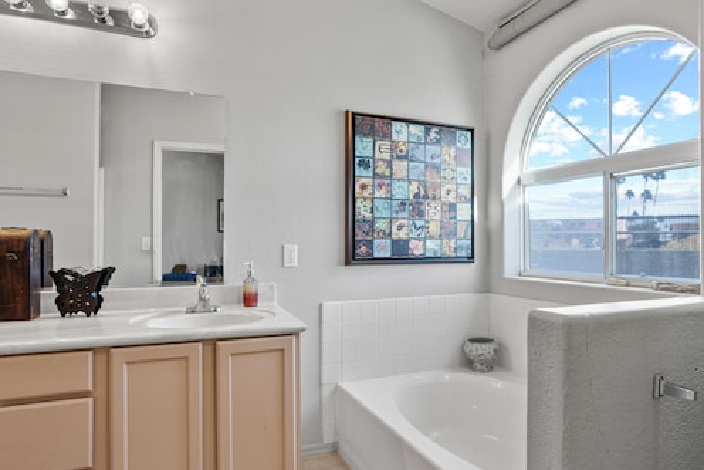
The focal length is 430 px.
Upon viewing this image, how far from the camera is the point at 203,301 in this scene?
2091mm

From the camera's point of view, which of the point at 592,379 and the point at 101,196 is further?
the point at 101,196

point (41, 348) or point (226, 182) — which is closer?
point (41, 348)

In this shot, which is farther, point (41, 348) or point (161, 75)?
point (161, 75)

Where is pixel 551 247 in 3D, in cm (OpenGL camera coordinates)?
(124, -8, -263)

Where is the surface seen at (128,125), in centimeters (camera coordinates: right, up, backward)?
(-109, 53, -214)

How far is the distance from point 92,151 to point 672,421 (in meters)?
2.39

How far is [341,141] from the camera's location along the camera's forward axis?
8.27 ft

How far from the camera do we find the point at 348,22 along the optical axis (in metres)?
2.57

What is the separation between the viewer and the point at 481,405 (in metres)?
2.43

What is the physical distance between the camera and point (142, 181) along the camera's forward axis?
2.15 metres

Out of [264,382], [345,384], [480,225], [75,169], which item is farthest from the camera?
[480,225]

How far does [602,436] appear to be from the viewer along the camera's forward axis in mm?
854

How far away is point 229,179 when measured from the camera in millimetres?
2285

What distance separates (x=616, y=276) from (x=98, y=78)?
2.77 meters

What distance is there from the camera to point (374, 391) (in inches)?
91.2

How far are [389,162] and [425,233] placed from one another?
496 millimetres

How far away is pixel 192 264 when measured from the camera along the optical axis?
2205 millimetres

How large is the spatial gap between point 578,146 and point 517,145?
0.42 metres

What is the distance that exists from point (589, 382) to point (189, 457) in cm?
146

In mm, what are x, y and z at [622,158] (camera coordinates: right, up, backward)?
(1375, 388, -2156)

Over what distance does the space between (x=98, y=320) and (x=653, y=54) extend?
2.83m

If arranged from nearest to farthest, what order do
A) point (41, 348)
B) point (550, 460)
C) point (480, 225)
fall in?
point (550, 460) < point (41, 348) < point (480, 225)
